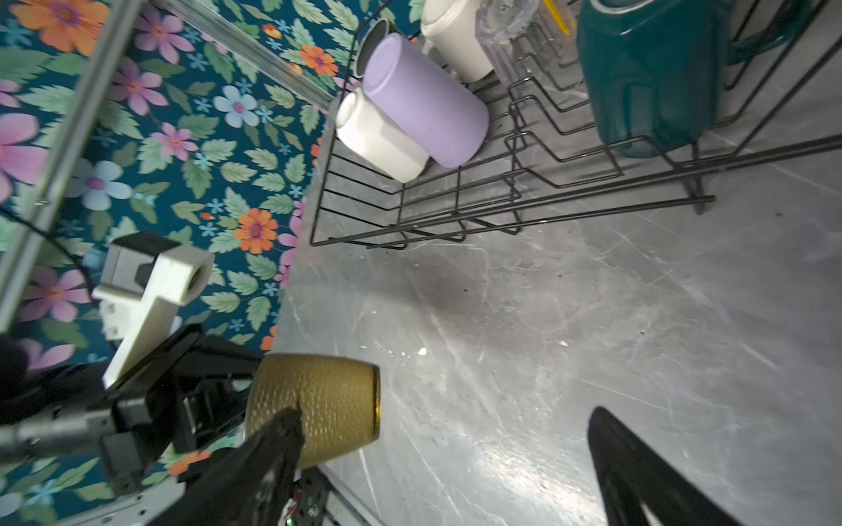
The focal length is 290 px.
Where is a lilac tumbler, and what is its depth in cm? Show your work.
Pixel: (440, 114)
Edges: (401, 126), (448, 75)
Span in the image = sqrt((448 - 401)^2 + (126 - 75)^2) = 69 px
Real span ≈ 6.9 cm
Depth = focal length * real span / span in the image = 290 * 6.9 / 69 = 29.0 cm
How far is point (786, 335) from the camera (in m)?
0.18
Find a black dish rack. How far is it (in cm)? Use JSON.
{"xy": [480, 190], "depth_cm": 36.9}
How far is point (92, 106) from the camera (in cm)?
52.2
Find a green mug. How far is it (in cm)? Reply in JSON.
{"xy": [656, 50], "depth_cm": 15.5}
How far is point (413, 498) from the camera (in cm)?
33.1
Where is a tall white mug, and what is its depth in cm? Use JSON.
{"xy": [369, 132], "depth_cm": 35.6}
